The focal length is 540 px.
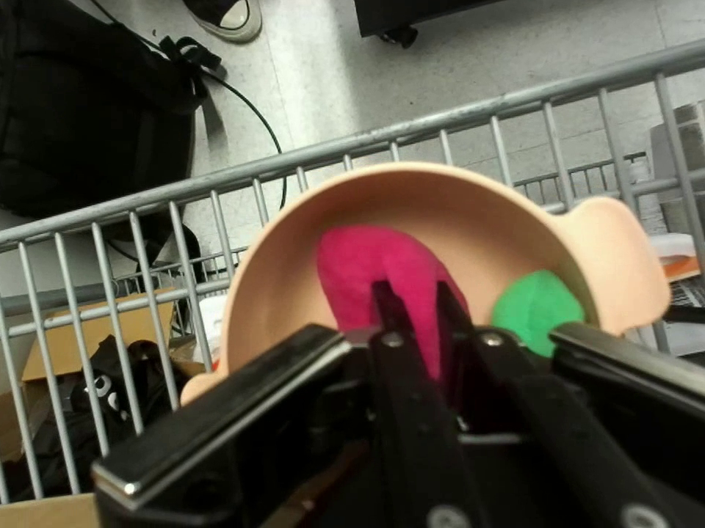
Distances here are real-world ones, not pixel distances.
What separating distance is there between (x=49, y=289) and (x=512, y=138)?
74.3cm

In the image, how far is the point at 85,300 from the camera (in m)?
0.760

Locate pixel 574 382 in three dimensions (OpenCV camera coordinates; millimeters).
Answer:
(48, 26, 119)

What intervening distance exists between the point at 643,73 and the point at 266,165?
0.145 metres

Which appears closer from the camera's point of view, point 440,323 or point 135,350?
point 440,323

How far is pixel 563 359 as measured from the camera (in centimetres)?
12.3

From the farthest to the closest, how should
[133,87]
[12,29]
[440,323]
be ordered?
[133,87] → [12,29] → [440,323]

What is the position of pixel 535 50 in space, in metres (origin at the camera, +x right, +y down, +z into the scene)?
(0.289, -0.339, 0.871)

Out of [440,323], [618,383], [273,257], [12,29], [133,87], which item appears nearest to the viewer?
[618,383]

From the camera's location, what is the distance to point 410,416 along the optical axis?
9.3 cm

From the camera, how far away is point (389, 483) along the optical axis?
8.0 cm

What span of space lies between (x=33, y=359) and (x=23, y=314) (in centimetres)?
5.7

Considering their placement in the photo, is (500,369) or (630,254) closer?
(500,369)

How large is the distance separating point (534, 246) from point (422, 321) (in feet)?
0.154

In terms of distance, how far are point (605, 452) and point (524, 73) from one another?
0.889m

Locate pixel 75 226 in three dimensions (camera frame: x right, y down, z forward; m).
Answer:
(-0.127, -0.017, 0.240)

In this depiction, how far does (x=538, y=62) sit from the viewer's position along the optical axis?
0.871 meters

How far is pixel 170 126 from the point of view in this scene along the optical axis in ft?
2.692

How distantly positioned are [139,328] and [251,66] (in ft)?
1.760

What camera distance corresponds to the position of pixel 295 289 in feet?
0.629

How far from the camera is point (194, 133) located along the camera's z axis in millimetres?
968

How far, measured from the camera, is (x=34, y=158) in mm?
610

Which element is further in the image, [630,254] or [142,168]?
[142,168]
